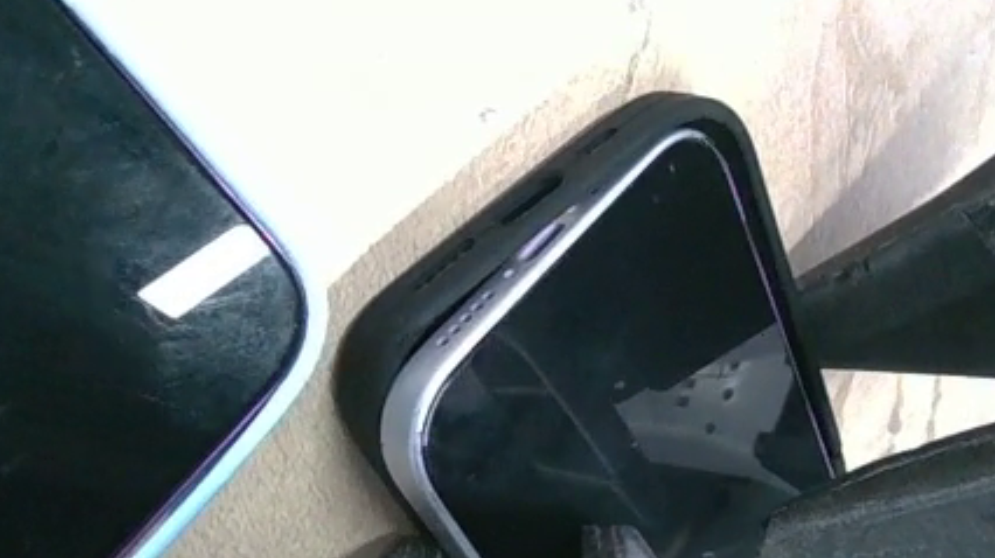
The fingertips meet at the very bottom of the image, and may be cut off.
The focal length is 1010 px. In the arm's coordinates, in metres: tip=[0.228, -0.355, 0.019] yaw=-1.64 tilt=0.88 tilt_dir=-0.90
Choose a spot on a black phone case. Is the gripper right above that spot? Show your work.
Black phone case: pixel (594, 159)
Going straight down, the gripper lands at: (518, 550)
Error right in the picture ≈ 0.013 m
Error up in the picture ≈ 0.056 m
Picture right, in the arm's axes = (cos(yaw), sin(yaw)) = (cos(-1.64), sin(-1.64)) = (-0.069, -0.998)
Picture up, in the arm's axes = (-sin(yaw), cos(yaw)) = (0.998, -0.069)
Move = error right × picture right + error up × picture up = 0.013 × (-0.069, -0.998) + 0.056 × (0.998, -0.069) = (0.055, -0.017) m
Target = tip + move = (0.228, -0.355) + (0.055, -0.017) = (0.283, -0.372) m
Length of the move = √(0.055² + (-0.017)²) = 0.058 m
Lined up (within 0.02 m)? 0.058 ≥ 0.02, so no
